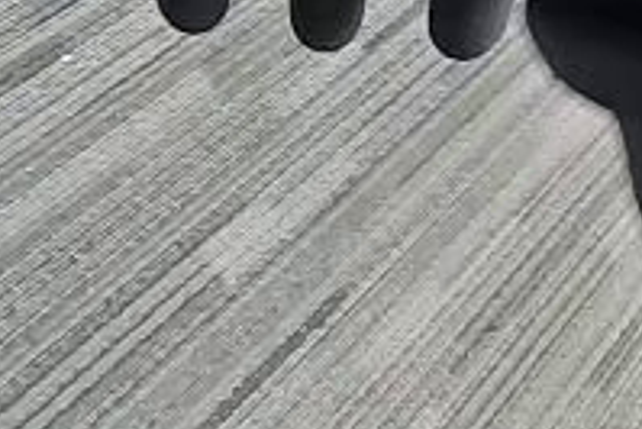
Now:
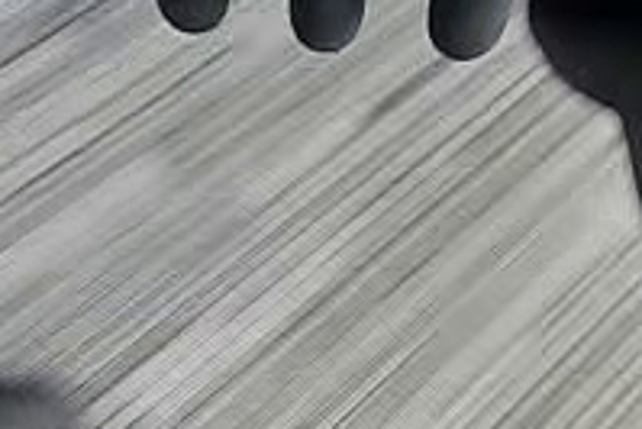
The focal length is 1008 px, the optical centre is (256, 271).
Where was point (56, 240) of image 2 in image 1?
[135, 130]
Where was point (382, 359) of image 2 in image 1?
[398, 238]
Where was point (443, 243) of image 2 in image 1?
[436, 148]
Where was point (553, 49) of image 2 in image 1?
on the gripper
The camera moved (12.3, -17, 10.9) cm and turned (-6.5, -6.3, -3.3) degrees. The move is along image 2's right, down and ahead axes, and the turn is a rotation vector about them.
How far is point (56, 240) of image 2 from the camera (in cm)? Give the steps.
Same point in image 1: (135, 130)
Lens distortion: small
Without the rotation = (135, 130) rotated by (6.5, 6.3, 3.3) degrees = (257, 9)
Disparity in y = 9 - 240 = -231 px
Pixels from centre = 9 - 271 = -262 px
Depth = (focal length × move down - pixels from centre × move ahead) / disparity = (1008 × (-17) - (-262) × 10.9) / (-231) = (-17136 - (-2855.8)) / (-231) = -14280.2 / (-231) = 61.8 cm
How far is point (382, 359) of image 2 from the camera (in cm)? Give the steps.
Same point in image 1: (398, 238)
Lens distortion: small
Without the rotation = (398, 238) rotated by (6.5, 6.3, 3.3) degrees = (520, 132)
Disparity in y = 132 - 359 = -227 px
Pixels from centre = 132 - 271 = -139 px
Depth = (focal length × move down - pixels from centre × move ahead) / disparity = (1008 × (-17) - (-139) × 10.9) / (-227) = (-17136 - (-1515.1)) / (-227) = -15620.9 / (-227) = 68.8 cm
